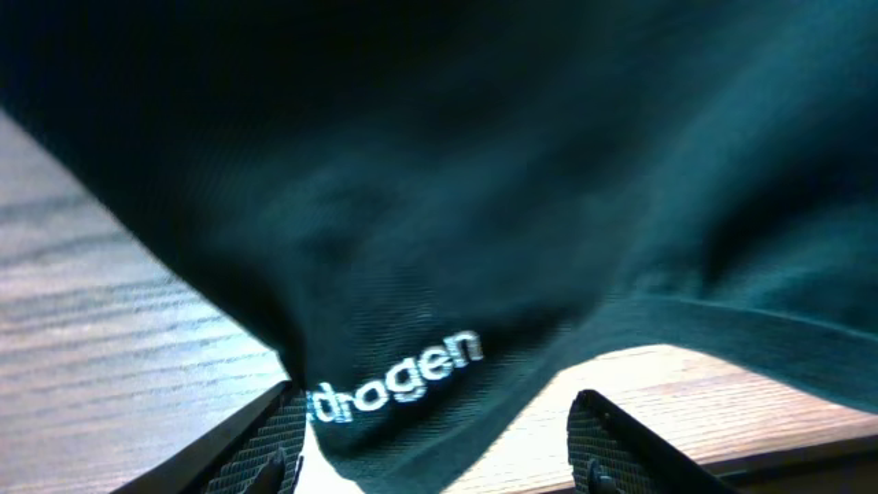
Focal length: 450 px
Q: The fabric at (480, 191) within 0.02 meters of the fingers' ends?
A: No.
